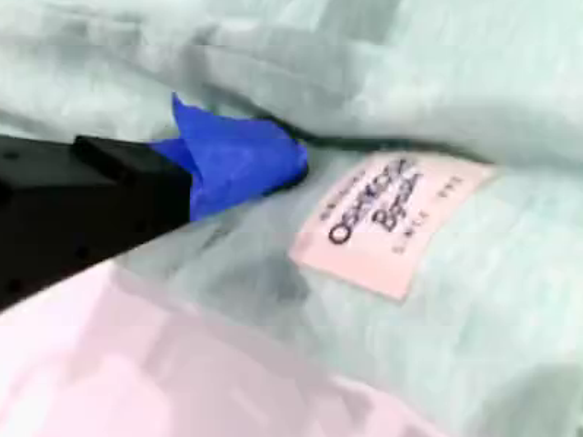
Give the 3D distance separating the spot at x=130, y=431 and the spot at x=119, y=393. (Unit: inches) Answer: 0.4
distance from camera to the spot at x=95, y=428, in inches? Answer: 5.3
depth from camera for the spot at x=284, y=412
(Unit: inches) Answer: 4.5
